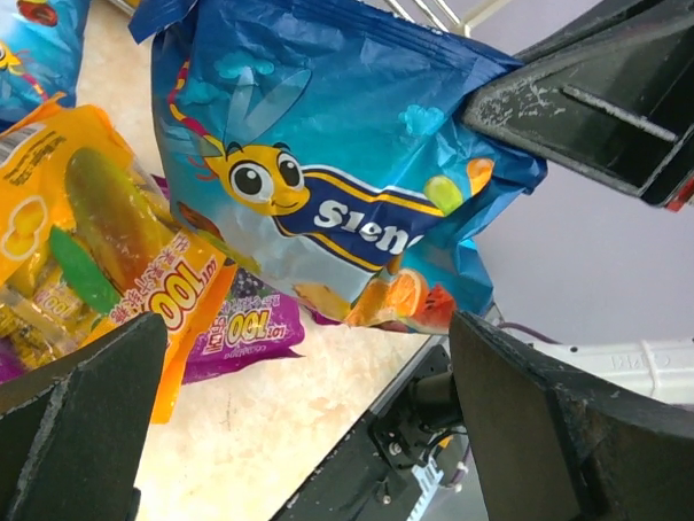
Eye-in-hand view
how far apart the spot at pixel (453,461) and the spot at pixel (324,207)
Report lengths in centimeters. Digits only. 53.4
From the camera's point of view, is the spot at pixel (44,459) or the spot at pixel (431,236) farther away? spot at pixel (431,236)
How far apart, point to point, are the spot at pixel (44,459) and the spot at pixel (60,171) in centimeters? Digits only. 23.0
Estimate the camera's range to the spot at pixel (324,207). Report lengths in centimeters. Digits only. 19.0
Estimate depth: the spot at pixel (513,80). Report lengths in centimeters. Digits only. 17.2
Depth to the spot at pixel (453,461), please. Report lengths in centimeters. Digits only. 62.9
